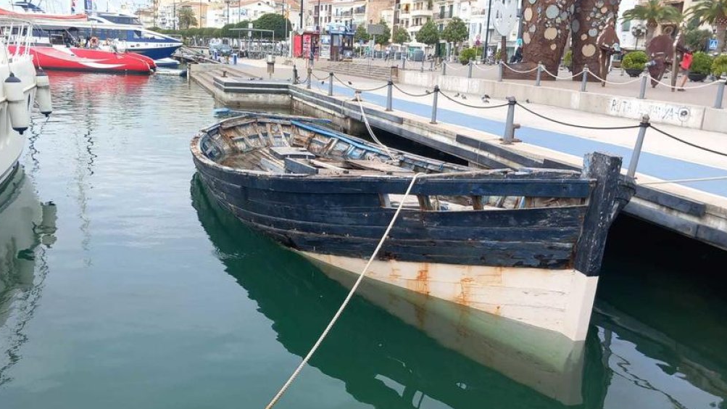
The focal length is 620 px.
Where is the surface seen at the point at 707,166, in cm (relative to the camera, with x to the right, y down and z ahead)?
(481, -53, 891)

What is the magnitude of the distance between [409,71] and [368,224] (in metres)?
20.1

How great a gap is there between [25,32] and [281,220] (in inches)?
1642

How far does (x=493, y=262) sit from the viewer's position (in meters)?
6.29

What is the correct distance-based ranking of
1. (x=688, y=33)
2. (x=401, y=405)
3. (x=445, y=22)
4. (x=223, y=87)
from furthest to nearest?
(x=445, y=22) > (x=688, y=33) > (x=223, y=87) > (x=401, y=405)

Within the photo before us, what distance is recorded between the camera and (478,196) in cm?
624

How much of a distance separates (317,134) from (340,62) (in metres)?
26.5

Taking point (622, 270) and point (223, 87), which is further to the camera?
point (223, 87)

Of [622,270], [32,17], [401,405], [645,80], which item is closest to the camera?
[401,405]

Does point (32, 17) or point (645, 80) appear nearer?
point (645, 80)

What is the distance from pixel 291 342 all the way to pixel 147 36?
4697cm

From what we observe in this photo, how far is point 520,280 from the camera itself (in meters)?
6.20

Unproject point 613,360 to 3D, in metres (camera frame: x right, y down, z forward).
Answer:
(2.53, 1.58, 6.37)

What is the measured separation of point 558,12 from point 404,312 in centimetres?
1466

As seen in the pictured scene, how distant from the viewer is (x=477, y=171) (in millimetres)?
6481

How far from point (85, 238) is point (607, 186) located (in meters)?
7.20

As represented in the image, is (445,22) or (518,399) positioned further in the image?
(445,22)

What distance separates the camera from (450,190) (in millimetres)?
6276

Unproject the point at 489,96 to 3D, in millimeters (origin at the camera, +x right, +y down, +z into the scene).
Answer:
(3897, -3351, 19547)

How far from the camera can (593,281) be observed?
5.86 metres

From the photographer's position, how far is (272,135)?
1286cm

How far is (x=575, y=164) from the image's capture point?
8860 millimetres

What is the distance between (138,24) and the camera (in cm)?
5266
